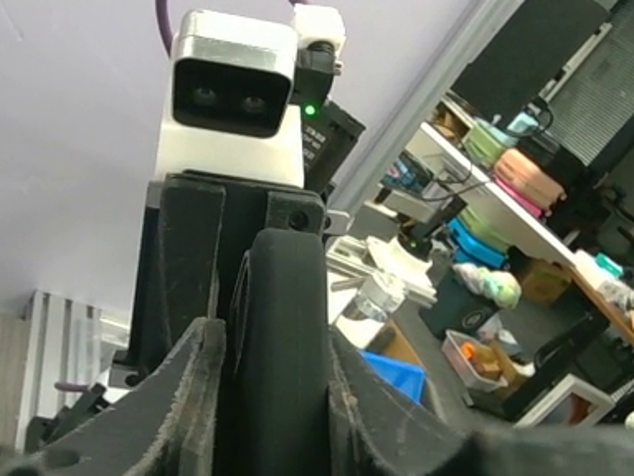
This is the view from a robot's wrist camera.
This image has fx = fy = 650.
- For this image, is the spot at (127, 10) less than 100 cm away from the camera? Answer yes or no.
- Yes
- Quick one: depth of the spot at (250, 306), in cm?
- It's about 11.5 cm away.
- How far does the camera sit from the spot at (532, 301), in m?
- 3.314 m.
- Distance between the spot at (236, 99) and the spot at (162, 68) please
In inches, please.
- My estimate is 19.5 in.
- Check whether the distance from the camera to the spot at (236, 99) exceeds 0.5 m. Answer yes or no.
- No
